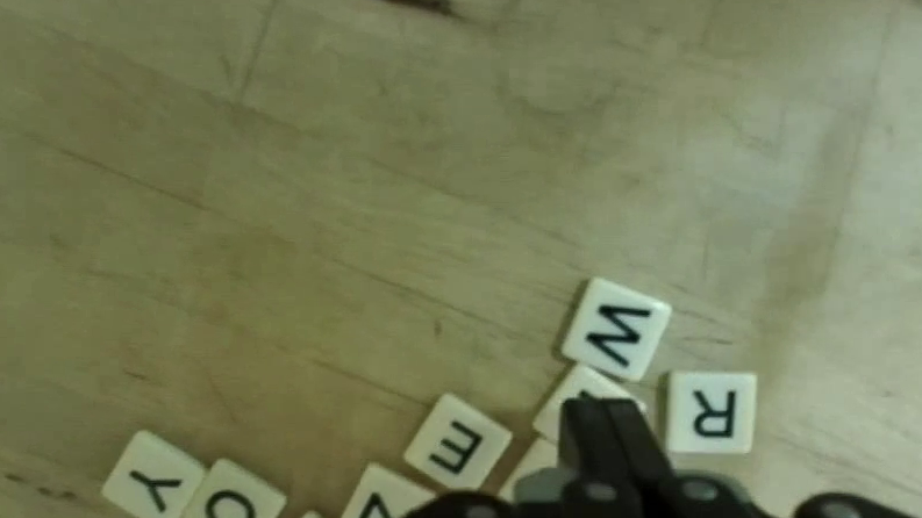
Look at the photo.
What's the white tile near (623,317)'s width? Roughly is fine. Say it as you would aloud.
two centimetres
